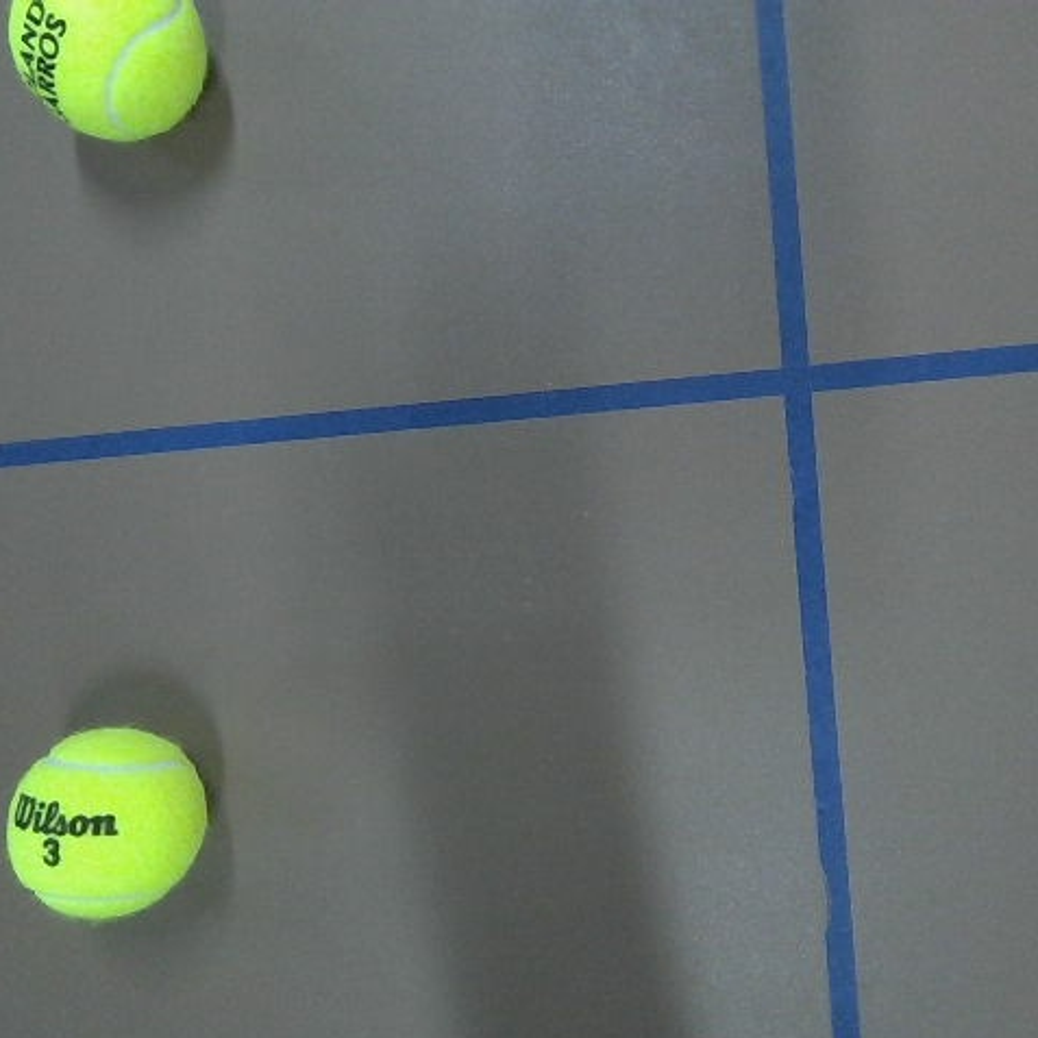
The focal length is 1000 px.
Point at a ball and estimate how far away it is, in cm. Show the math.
Location: (105, 817)
Opposite edges: (106, 730), (106, 919)
Size in pixels = 919 - 730 = 189 px
True size ~ 6.6 cm
Depth = focal length * true size / size in pixels = 1000 * 6.6 / 189 = 34.9 cm
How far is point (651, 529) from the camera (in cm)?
38.6
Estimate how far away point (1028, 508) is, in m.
0.368
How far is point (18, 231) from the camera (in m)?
0.420
